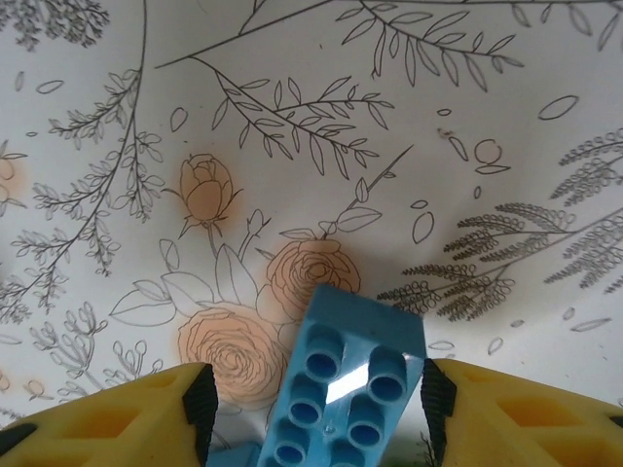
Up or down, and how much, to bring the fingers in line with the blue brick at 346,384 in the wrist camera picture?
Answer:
down: 0.3 cm
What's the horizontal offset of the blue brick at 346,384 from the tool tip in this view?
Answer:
right: 0.7 cm
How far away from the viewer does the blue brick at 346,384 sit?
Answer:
9.6 cm
